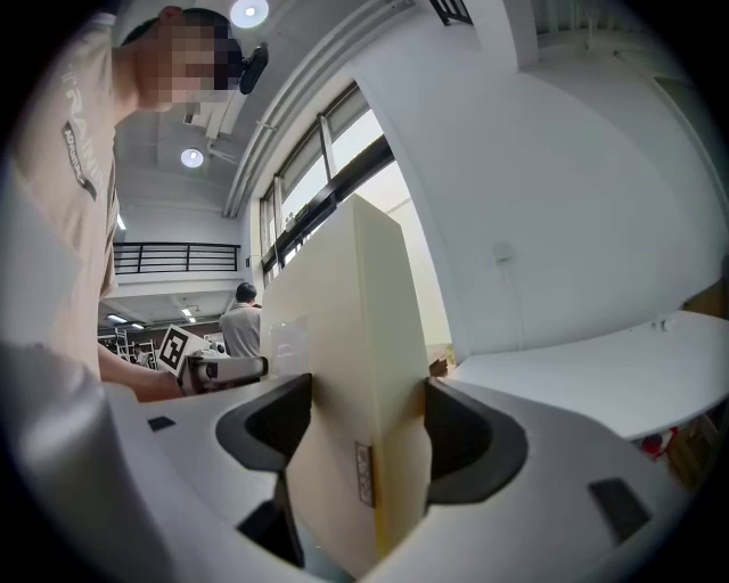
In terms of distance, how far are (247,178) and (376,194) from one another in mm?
3594

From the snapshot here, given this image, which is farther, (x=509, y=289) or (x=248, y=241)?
(x=248, y=241)

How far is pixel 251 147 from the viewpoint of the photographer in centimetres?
247.1

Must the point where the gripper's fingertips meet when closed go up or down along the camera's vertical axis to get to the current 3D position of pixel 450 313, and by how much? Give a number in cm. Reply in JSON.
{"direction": "down", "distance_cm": 7.3}

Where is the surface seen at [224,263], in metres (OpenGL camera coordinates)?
(-3.673, 0.727, -3.755)

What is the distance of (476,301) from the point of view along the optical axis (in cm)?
81.8

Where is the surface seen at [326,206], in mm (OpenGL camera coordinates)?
(-486, 1068, -2010)

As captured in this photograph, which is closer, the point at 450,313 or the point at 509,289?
the point at 509,289

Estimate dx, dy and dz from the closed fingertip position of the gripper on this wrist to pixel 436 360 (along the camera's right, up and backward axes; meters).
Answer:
(0.375, -0.301, -0.701)

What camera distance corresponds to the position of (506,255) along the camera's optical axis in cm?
71.3

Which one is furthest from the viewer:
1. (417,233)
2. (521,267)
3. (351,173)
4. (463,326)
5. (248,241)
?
(248,241)

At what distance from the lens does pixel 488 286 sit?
78.0 cm

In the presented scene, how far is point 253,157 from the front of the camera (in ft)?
8.829

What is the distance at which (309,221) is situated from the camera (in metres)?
2.217

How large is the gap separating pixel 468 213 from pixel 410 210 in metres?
0.661

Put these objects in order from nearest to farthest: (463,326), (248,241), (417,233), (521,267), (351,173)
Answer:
(521,267) < (463,326) < (417,233) < (351,173) < (248,241)

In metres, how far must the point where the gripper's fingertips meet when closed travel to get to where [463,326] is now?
0.939

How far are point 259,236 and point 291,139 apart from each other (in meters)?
2.171

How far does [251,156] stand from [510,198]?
179.10 inches

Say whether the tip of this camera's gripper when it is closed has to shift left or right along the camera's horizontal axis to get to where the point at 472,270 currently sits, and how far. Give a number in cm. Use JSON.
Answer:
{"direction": "right", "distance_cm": 57.9}

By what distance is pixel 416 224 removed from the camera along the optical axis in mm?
1358

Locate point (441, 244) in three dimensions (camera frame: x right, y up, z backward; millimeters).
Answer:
(438, 270, -919)

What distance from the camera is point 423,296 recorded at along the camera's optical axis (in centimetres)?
133.9

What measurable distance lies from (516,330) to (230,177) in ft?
21.116

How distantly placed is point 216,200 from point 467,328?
629.4 cm

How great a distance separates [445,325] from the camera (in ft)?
4.146

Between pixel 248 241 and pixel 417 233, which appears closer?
pixel 417 233
